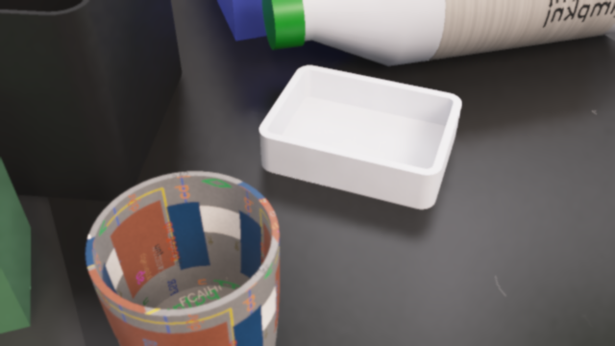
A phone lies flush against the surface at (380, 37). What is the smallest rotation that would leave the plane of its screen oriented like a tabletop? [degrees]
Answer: 83
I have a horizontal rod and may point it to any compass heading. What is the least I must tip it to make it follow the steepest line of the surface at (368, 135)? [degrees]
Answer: 0
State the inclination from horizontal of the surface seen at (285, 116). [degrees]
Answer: 89
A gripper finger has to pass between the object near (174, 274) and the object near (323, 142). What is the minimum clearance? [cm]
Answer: 6
